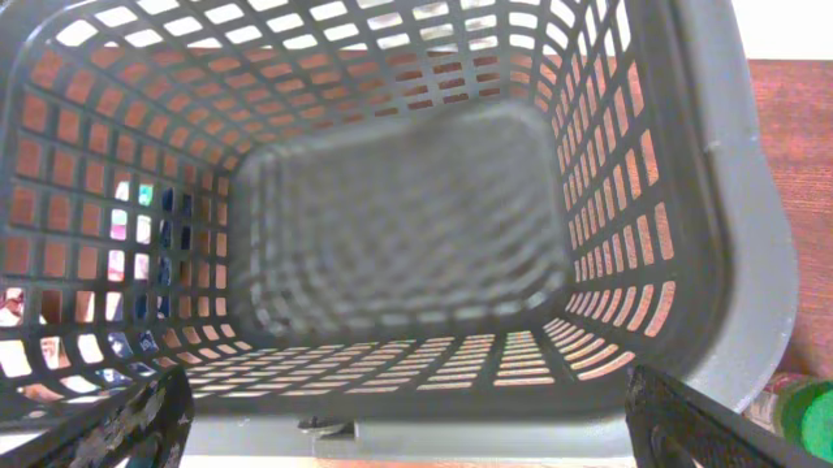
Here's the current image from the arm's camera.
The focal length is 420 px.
(1) How should the jaws travel relative to themselves to get to the green-lidded jar?
Solution: 0.270 m to the right, 0.170 m down and 0.151 m forward in the hand's frame.
